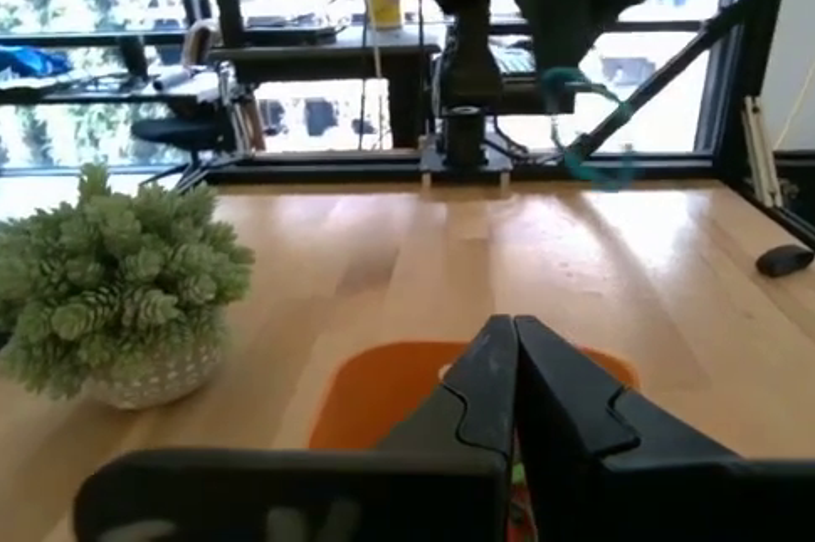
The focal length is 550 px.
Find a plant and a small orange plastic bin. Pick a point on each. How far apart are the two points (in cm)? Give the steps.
Plant: pixel (110, 274), depth ≈ 30.1 cm
Small orange plastic bin: pixel (385, 380), depth ≈ 27.5 cm
Gap in the image plane ≈ 16.5 cm
Depth gap = 30.1 - 27.5 = 2.6 cm
Total distance = √(gap in the image plane² + depth gap²) = √(16.5² + 2.6²) = 16.7 cm
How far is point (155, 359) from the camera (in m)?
0.312
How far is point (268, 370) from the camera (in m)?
0.388
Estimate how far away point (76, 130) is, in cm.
346.7
